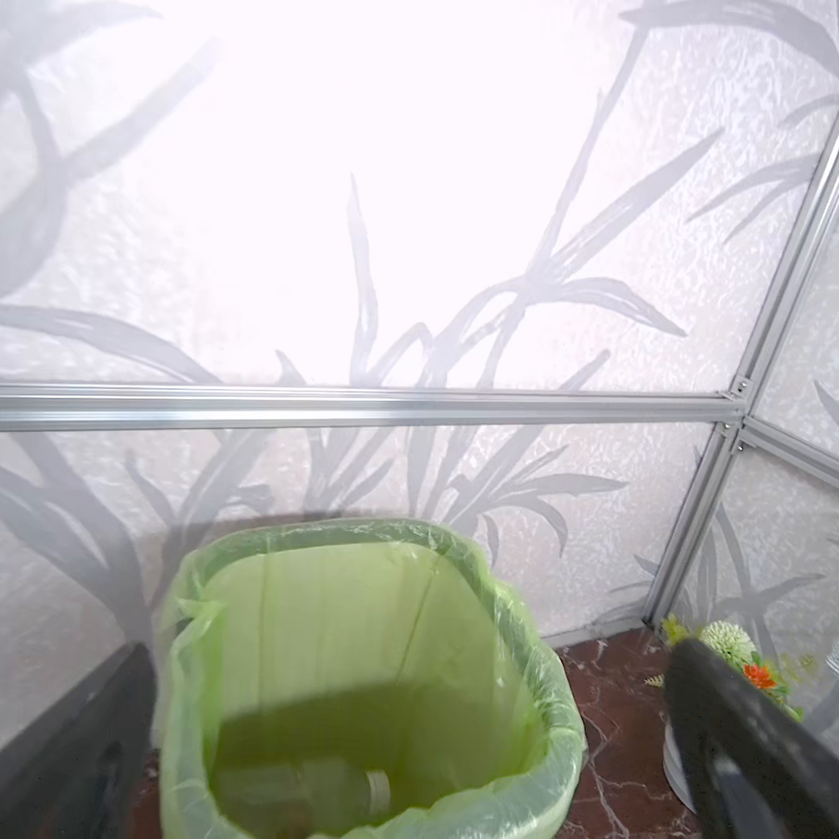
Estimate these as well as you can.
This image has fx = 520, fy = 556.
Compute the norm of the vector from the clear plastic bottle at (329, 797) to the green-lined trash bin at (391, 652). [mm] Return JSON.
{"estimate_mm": 135}
